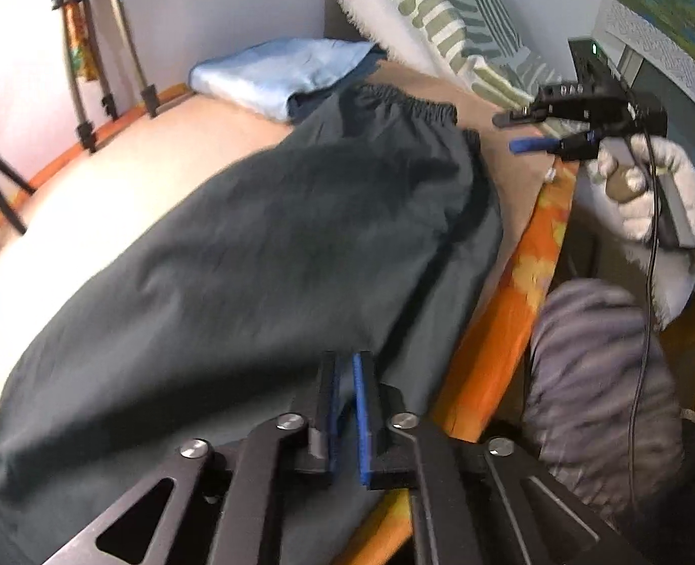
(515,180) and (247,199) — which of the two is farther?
(515,180)

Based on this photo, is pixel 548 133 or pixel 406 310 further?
pixel 548 133

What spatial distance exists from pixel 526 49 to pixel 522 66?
0.132 m

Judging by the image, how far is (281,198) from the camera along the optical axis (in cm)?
20.2

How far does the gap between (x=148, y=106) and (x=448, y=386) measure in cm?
49.2

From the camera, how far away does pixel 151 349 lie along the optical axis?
0.478ft

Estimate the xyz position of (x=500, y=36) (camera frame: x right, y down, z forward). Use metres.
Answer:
(0.416, -0.668, 0.563)

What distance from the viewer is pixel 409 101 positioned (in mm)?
299

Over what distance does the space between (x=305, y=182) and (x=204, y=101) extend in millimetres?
299

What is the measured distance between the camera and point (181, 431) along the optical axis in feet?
0.467

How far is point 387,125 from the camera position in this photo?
27.9cm

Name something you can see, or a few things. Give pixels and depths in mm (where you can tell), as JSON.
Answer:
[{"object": "tan bed", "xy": [115, 208], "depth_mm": 235}, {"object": "folded blue towel", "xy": [282, 71], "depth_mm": 350}, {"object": "white knit glove", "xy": [637, 208]}]

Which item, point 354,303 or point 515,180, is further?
point 515,180

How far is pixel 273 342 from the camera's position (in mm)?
166

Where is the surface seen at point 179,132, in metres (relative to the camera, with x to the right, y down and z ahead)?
(-0.206, -0.183, 0.308)

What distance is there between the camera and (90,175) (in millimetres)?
265

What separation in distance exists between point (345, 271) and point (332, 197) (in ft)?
0.185

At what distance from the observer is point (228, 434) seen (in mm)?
144
